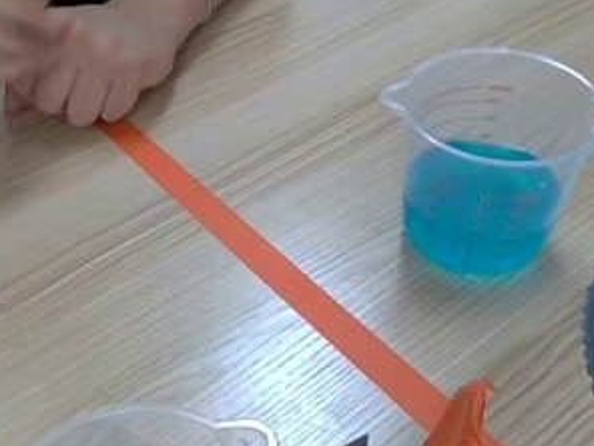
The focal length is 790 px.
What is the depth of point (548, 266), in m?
0.409
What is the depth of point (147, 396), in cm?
37.2
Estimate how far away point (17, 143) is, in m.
0.514
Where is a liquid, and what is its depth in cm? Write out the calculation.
Pixel: (478, 217)
Endpoints: (406, 204), (549, 227)
Apparent span = √((549 - 406)² + (227 - 204)²) = 145 px
Physical span ≈ 6.8 cm
Depth = focal length × physical span / apparent span = 790 × 6.8 / 145 = 37.0 cm
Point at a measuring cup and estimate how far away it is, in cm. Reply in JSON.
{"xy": [506, 123], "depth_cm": 41.9}
